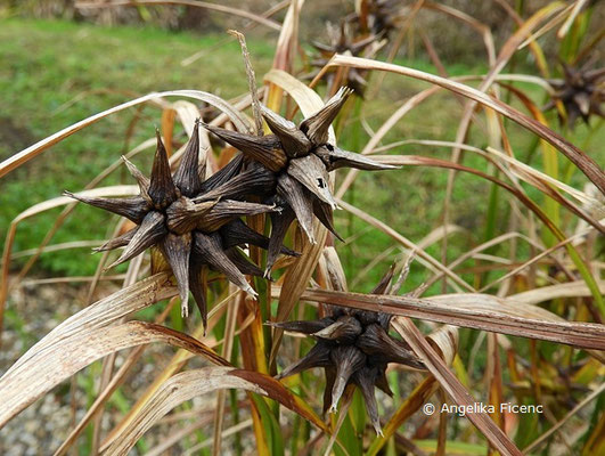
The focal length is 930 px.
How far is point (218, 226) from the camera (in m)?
0.139
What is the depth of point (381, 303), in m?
0.154
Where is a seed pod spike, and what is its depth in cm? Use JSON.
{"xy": [116, 205], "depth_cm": 13.7}
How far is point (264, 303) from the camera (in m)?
0.166
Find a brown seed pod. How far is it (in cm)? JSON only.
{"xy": [190, 218], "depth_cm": 13.5}
